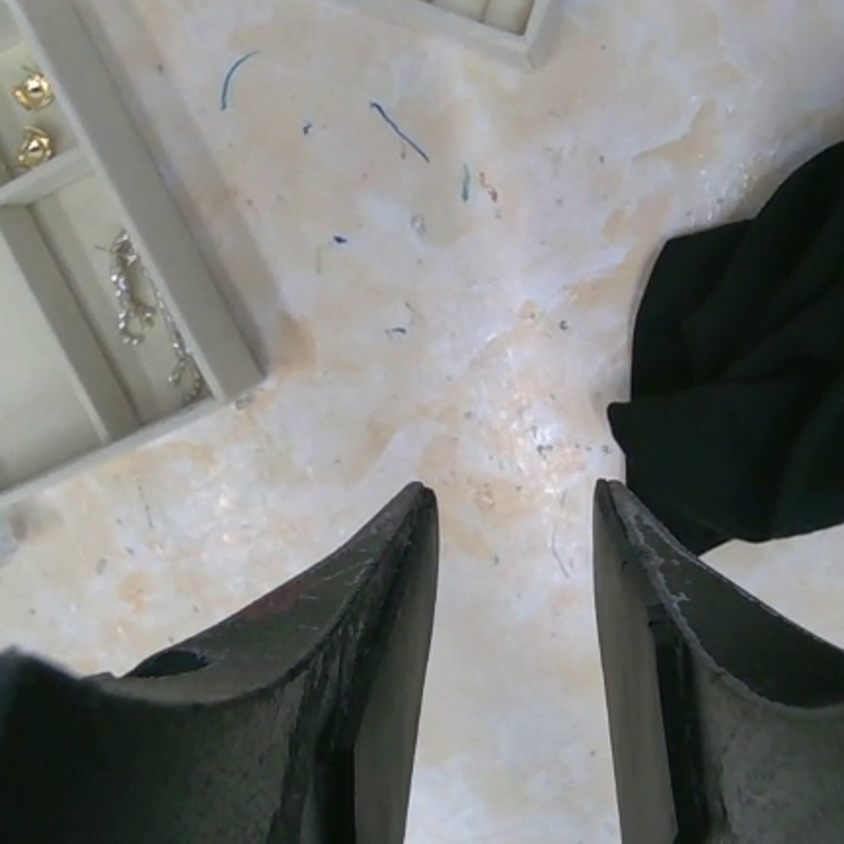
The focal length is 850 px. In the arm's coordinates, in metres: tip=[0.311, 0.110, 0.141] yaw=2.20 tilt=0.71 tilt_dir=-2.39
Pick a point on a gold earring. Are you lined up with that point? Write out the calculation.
Gold earring: pixel (34, 92)
Spot straight below the gripper: (559, 379)
Offset right in the picture ≈ -0.165 m
Offset up in the picture ≈ 0.089 m
Picture right, in the arm's axes = (cos(yaw), sin(yaw)) = (cos(2.20), sin(2.20)) = (-0.589, 0.808)
Picture up, in the arm's axes = (-sin(yaw), cos(yaw)) = (-0.808, -0.589)
Move = offset right × picture right + offset up × picture up = -0.165 × (-0.589, 0.808) + 0.089 × (-0.808, -0.589) = (0.025, -0.186) m
Goal = tip + move = (0.311, 0.110) + (0.025, -0.186) = (0.336, -0.076) m
Distance to move = √(0.025² + (-0.186)²) = 0.188 m
Lined up (within 0.02 m)? 0.188 ≥ 0.02, so no
